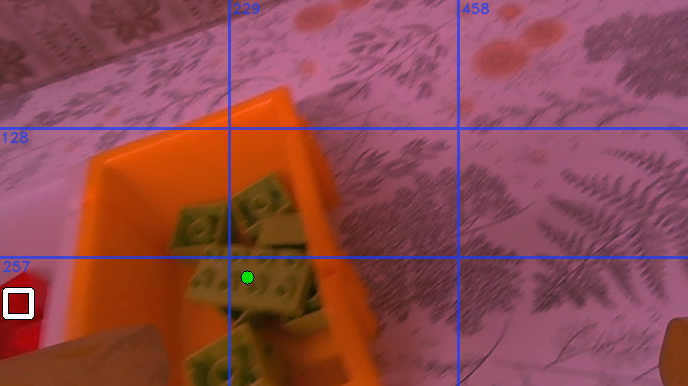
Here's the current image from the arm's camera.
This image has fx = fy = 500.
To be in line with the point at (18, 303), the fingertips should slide twenty-three centimetres left.
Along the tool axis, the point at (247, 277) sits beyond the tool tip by fourteen centimetres.
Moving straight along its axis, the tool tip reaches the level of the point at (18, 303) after sixteen centimetres.
